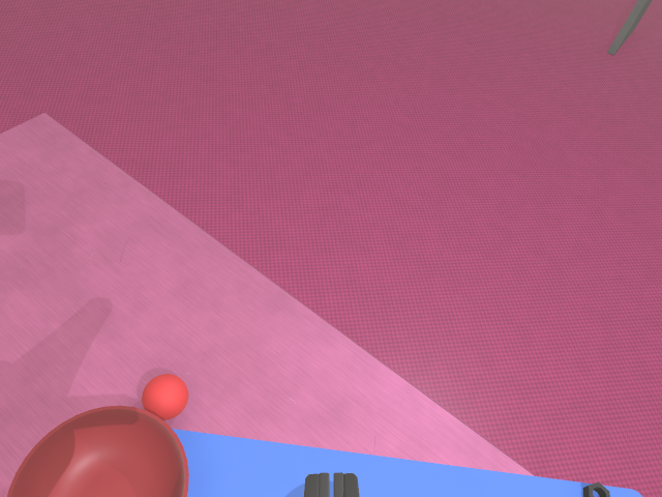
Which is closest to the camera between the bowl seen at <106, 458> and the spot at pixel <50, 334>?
The bowl seen at <106, 458>
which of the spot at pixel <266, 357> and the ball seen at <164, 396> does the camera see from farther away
The spot at pixel <266, 357>
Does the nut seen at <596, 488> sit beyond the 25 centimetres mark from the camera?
Yes
